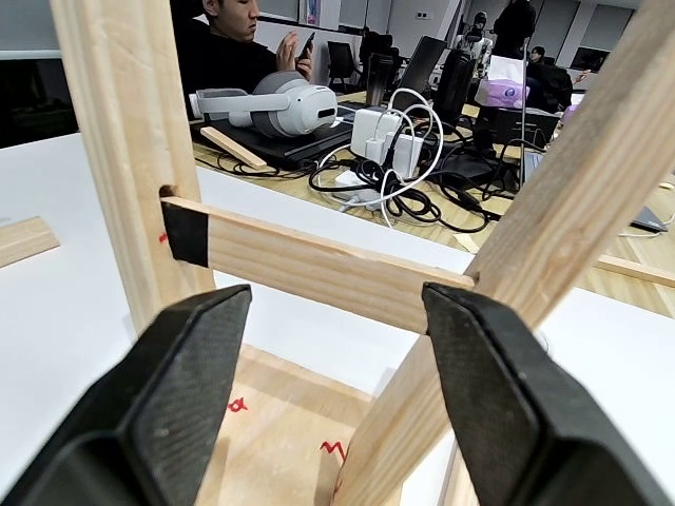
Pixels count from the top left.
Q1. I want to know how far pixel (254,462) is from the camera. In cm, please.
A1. 16.4 cm

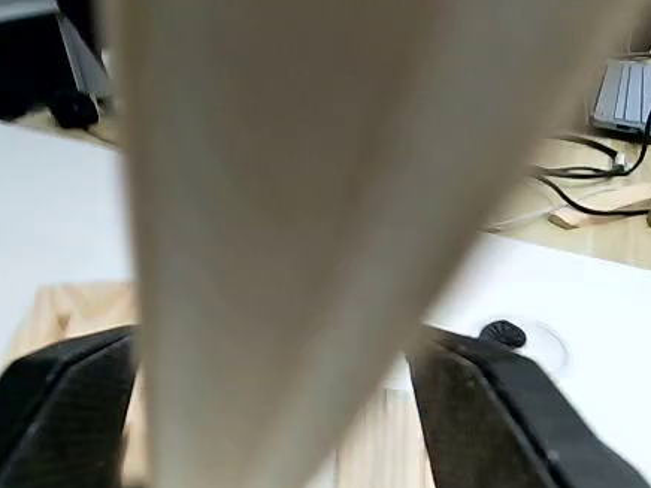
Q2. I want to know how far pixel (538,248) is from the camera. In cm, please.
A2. 38.6 cm

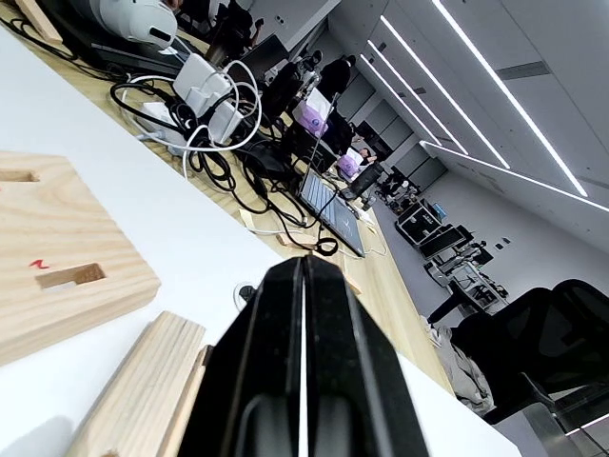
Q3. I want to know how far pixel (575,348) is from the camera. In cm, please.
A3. 126.6 cm

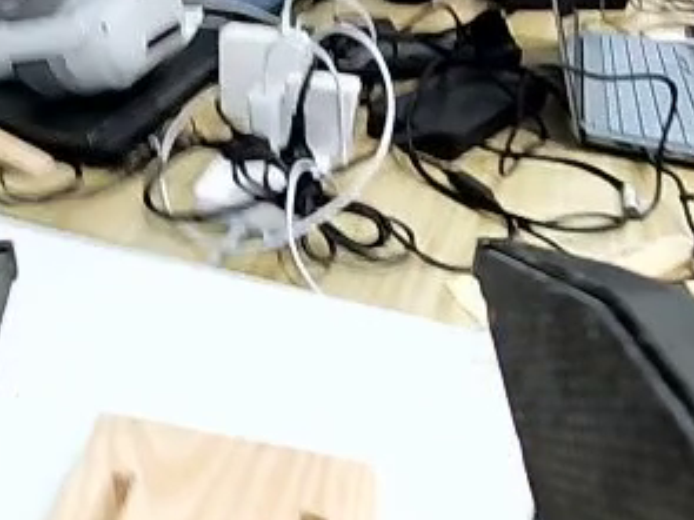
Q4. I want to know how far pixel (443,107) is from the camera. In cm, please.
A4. 69.0 cm

